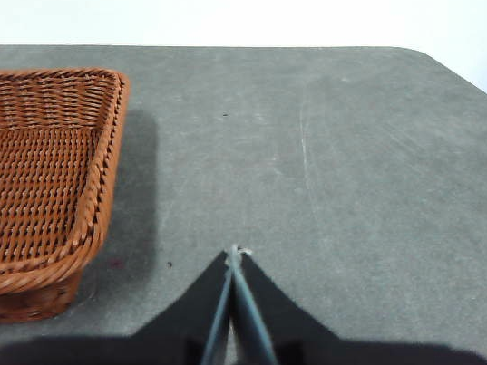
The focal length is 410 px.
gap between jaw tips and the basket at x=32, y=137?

The gap from the gripper tips to the basket is around 35.4 cm.

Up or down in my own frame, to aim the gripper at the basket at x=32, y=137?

For pointing at the basket at x=32, y=137, the required vertical shift in the end effector's frame is down.

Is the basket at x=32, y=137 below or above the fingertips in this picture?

In the picture, the basket at x=32, y=137 is above the fingertips.

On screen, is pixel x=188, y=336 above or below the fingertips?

Pixel x=188, y=336 appears below the fingertips in the frame.

